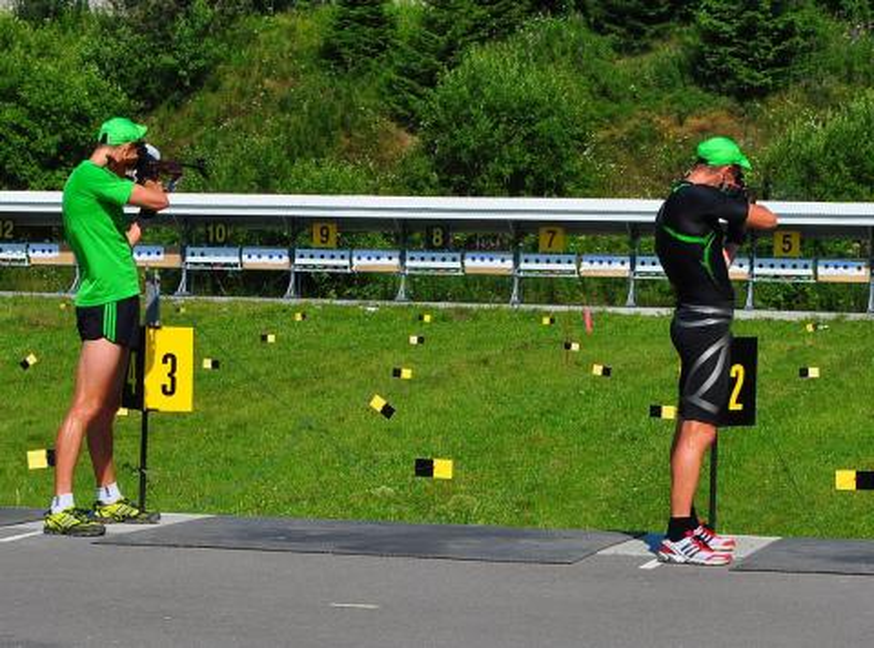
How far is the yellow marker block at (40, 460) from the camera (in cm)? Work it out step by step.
Edge pixels: (26, 459), (54, 459)
Real span across the view ~ 17.3 cm
Span in the image = 54 - 26 = 28 px
Focal length ~ 2000 px
Depth = focal length * real span / span in the image = 2000 * 17.3 / 28 = 1235.7 cm
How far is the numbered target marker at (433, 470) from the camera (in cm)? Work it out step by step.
Edge pixels: (414, 468), (453, 469)
Real span across the view ~ 27.5 cm
Span in the image = sqrt((453 - 414)**2 + (469 - 468)**2) = 39 px
Depth = focal length * real span / span in the image = 2000 * 27.5 / 39 = 1410.3 cm
